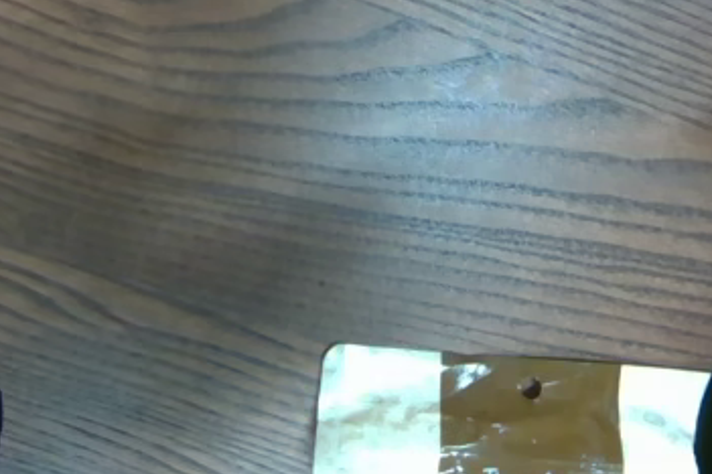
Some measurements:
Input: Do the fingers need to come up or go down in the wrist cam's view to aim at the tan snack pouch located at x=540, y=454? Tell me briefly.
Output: In the picture, down.
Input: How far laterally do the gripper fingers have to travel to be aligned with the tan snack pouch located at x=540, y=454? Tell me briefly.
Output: For the tan snack pouch located at x=540, y=454: 7.9 cm right.
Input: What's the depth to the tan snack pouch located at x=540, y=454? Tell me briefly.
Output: About 25.6 cm from the camera.
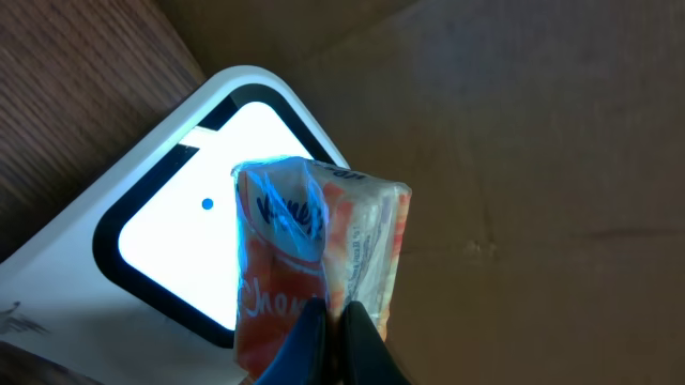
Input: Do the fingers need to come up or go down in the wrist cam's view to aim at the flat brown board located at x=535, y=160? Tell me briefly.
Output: In the picture, up.
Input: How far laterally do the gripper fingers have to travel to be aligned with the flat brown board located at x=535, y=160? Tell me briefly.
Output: For the flat brown board located at x=535, y=160: 9.7 cm right.
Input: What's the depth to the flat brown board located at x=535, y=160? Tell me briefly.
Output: About 17.2 cm from the camera.
